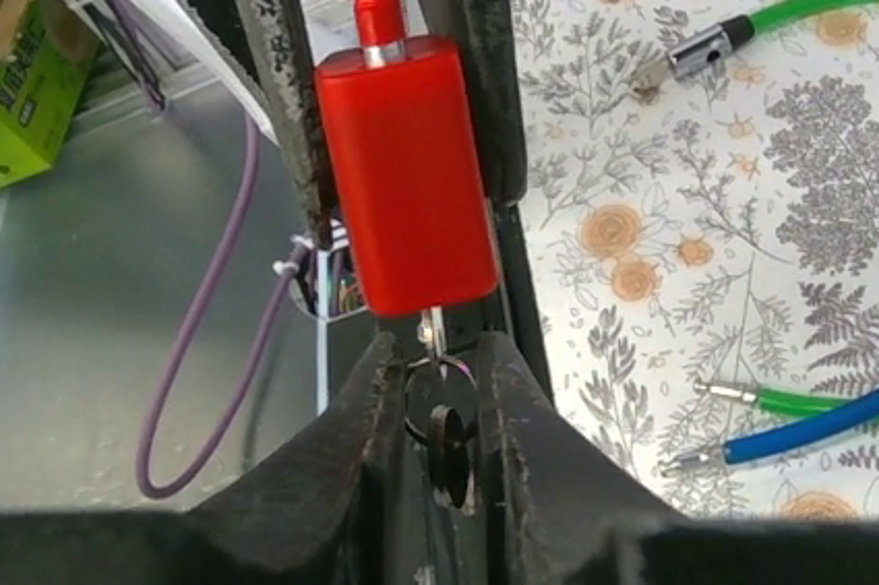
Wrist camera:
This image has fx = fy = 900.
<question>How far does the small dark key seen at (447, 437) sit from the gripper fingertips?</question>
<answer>roughly 34 millimeters</answer>
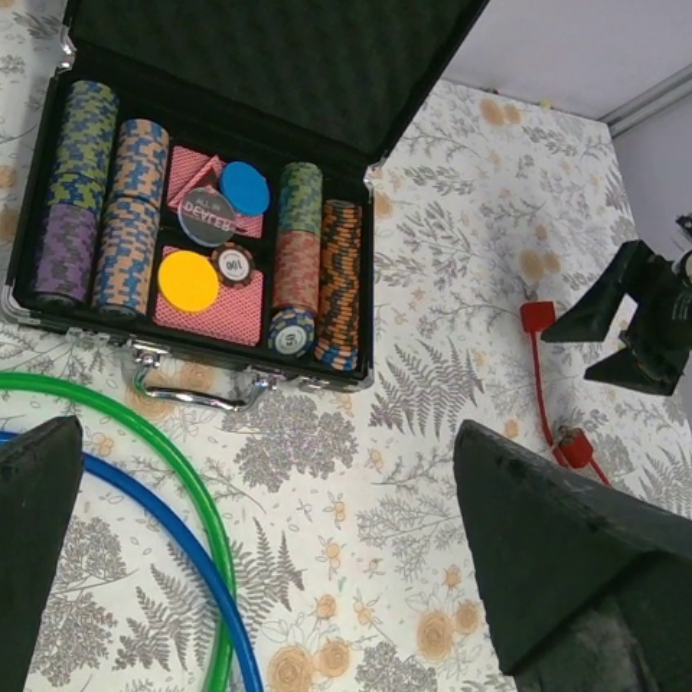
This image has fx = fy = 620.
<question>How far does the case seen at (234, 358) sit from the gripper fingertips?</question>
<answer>roughly 325 millimeters</answer>
